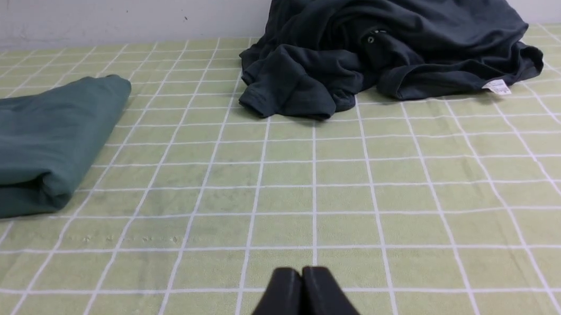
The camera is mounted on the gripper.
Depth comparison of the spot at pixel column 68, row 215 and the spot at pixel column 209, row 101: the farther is the spot at pixel column 209, row 101.
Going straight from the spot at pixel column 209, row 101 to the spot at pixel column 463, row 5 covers 12.9 inches.
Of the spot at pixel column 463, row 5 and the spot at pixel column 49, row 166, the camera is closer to the spot at pixel column 49, row 166.
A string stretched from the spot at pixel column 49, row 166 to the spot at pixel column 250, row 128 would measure 7.7 inches.
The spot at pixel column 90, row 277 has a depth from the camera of 13.0 inches.
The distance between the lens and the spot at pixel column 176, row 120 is 20.6 inches.
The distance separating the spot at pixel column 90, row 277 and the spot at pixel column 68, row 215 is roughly 3.2 inches.
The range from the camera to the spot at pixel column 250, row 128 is 19.7 inches.
